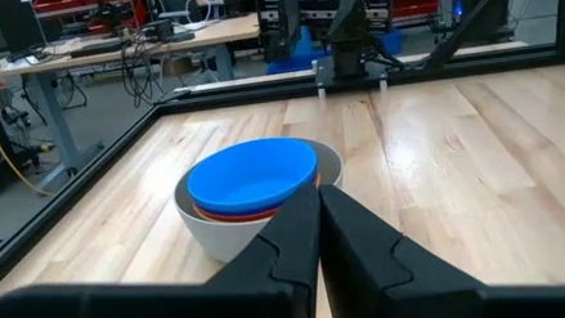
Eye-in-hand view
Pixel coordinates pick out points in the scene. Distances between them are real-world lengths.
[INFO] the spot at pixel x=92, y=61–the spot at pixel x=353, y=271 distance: 2280 millimeters
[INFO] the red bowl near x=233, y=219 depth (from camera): 339 millimeters
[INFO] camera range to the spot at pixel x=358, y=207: 90 millimeters
